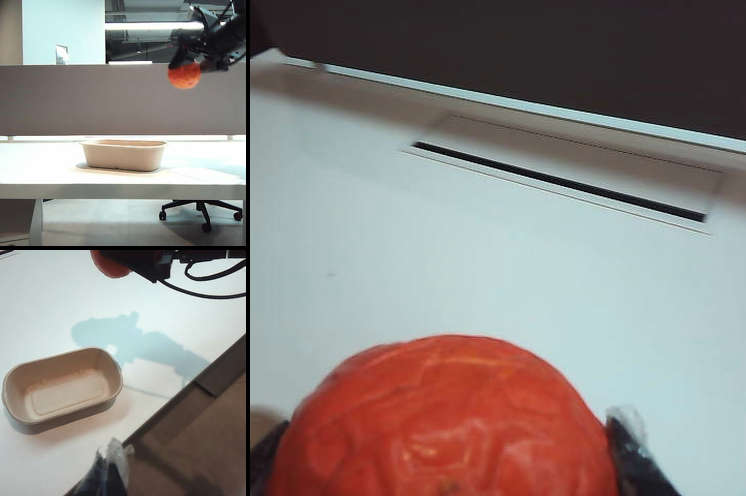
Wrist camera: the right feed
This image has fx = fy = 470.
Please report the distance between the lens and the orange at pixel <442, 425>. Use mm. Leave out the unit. 78
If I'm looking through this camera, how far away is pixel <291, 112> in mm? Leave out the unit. 723
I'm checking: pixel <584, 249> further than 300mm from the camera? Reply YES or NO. YES
